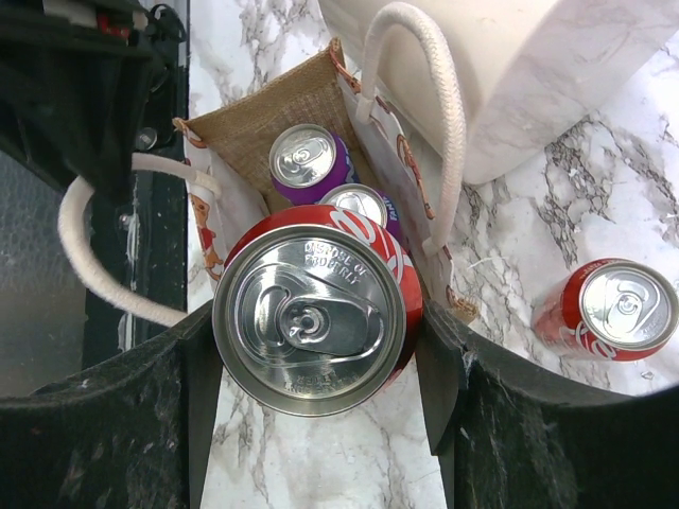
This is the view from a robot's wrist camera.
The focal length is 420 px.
Tell me the depth offset from pixel [655, 313] to pixel [529, 231]. Use inches. Format: JSON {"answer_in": 5.4}
Pixel [156, 469] and pixel [104, 279]: distance? Use inches. Format: JSON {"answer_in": 5.3}
Give me the depth of pixel [104, 279]. Use inches. Format: JSON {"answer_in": 7.6}
What is the depth value of pixel [156, 469]? Use inches. Format: JSON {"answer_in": 3.3}
How far from the camera would you say pixel [503, 75] is? Use inches. Format: JSON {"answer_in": 8.0}
Pixel [503, 75] from pixel [104, 456], distance? Use inches. Format: JSON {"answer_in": 8.6}
Not the pixel distance, the real one: how far is pixel [529, 231] from pixel [655, 313]? Use inches. Format: JSON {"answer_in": 5.8}
